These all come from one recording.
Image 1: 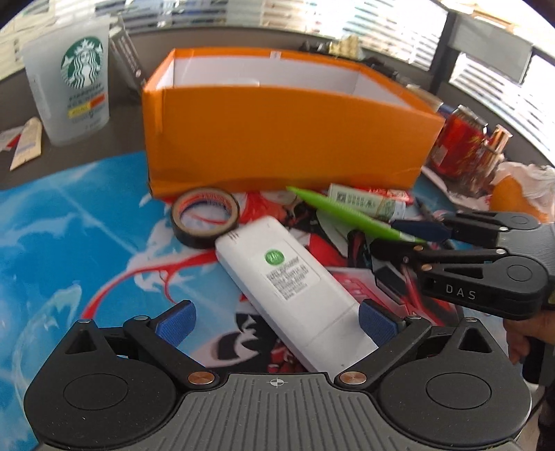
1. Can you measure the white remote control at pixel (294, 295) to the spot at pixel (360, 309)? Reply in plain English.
They're about 1.7 inches apart.
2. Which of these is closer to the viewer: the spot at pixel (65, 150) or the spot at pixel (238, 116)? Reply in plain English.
The spot at pixel (238, 116) is closer to the camera.
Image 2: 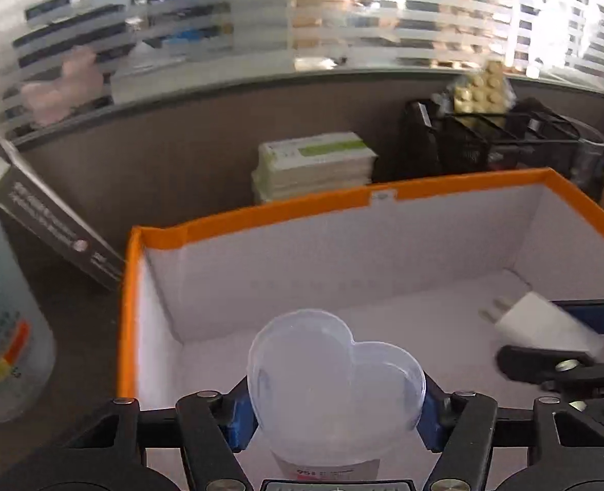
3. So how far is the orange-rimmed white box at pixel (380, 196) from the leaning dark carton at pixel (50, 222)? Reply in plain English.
About 9.0 inches apart.
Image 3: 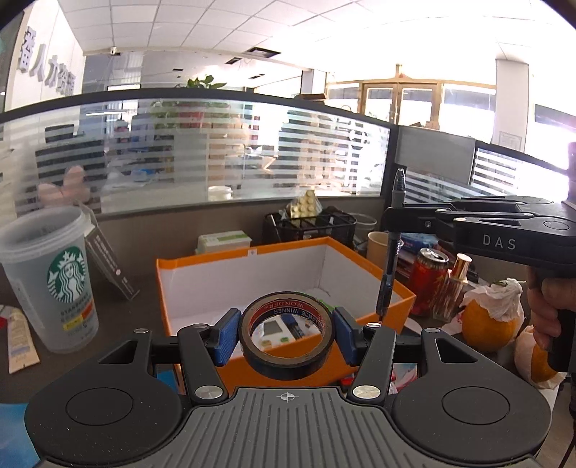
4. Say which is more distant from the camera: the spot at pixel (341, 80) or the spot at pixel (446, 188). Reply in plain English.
It's the spot at pixel (341, 80).
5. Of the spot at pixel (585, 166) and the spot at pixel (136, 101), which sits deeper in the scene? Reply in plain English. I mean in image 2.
Looks like the spot at pixel (585, 166).
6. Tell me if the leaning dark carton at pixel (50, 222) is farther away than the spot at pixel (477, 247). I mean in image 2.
no
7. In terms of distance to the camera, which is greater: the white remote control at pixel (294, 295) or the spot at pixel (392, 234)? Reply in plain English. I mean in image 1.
The spot at pixel (392, 234) sits farther back.
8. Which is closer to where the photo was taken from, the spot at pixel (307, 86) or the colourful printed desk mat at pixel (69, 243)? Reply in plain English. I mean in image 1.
The colourful printed desk mat at pixel (69, 243) is nearer.
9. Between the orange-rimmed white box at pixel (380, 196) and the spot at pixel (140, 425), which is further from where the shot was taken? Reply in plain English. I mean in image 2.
The orange-rimmed white box at pixel (380, 196).
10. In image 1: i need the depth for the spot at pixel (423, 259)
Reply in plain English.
I'd say 6.4 inches.
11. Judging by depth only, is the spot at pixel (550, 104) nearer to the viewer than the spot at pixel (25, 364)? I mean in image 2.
no
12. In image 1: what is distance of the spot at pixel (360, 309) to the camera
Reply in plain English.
Looks like 5.4 inches.
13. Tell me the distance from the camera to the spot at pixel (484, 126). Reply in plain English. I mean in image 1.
Its depth is about 10.5 inches.
